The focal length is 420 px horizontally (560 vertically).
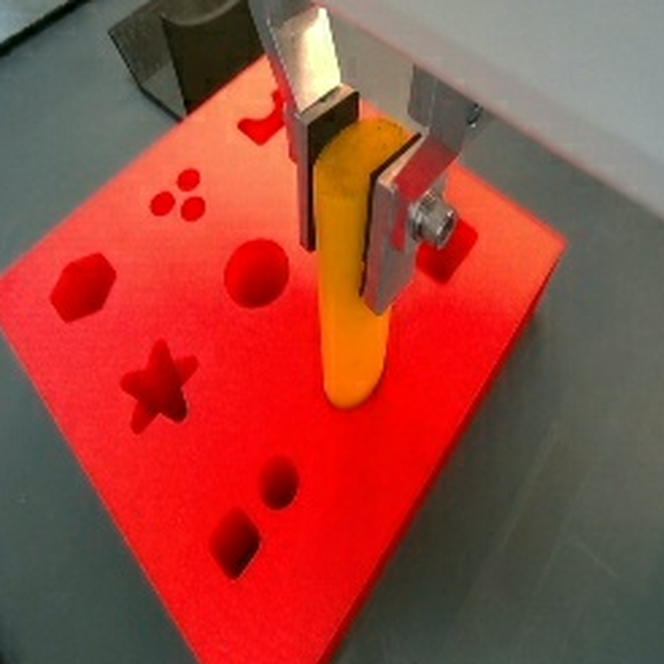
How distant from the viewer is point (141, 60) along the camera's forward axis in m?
0.38

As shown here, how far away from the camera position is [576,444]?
0.763 ft

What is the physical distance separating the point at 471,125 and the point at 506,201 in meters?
0.16

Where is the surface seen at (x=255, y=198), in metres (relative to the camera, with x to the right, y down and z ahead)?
(-0.045, -0.059, 0.249)

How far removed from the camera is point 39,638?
20.0 cm

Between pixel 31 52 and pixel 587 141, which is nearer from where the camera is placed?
pixel 587 141

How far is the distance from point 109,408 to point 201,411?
0.04m

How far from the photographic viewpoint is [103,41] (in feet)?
1.39

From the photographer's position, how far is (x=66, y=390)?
0.657 ft

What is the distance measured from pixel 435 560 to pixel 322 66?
176mm

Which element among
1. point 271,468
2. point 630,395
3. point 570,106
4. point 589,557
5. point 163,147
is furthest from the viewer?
point 163,147

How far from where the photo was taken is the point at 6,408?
0.830ft

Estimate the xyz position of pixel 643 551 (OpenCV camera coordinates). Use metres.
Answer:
(0.154, 0.082, 0.208)

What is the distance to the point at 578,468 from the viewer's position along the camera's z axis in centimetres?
22.7

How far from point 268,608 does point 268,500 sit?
0.04 meters

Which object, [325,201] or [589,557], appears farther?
[589,557]

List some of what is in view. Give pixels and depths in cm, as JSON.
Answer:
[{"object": "star", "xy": [160, 390], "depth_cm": 21.6}, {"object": "red block", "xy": [446, 438], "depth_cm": 18.5}, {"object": "hexagon", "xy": [85, 287], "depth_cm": 24.3}]

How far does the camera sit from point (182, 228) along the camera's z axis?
0.24 meters
